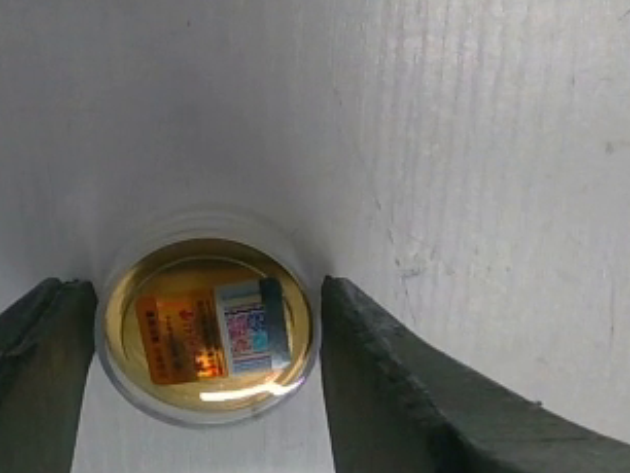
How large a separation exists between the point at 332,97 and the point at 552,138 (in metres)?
0.039

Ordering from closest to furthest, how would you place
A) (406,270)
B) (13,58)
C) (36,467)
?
1. (36,467)
2. (13,58)
3. (406,270)

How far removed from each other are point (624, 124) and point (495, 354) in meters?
0.049

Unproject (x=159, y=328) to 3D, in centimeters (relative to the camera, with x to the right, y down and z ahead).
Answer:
(-2.6, 1.5, 13.6)

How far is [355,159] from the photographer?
0.144 metres

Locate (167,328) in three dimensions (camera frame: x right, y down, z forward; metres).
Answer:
(-0.025, 0.015, 0.136)

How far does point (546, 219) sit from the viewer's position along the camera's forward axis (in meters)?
0.153

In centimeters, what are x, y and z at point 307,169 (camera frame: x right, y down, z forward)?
(-0.2, -1.2, 14.3)

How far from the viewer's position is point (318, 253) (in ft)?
0.492

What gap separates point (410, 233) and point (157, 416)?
5.6cm

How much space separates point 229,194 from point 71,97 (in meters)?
0.032

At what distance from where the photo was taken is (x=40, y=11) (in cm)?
12.7

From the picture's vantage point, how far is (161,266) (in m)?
0.133

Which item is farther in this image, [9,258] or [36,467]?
[9,258]

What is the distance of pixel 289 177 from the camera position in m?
0.143

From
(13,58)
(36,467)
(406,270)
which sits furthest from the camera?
(406,270)

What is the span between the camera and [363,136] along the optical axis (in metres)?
0.142

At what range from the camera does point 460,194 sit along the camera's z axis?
0.149 m

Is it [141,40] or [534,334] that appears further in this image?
[534,334]

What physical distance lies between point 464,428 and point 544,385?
90 mm

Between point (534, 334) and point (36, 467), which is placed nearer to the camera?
point (36, 467)

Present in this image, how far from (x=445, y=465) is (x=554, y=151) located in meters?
0.089

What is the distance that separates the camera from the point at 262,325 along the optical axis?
13.8 centimetres
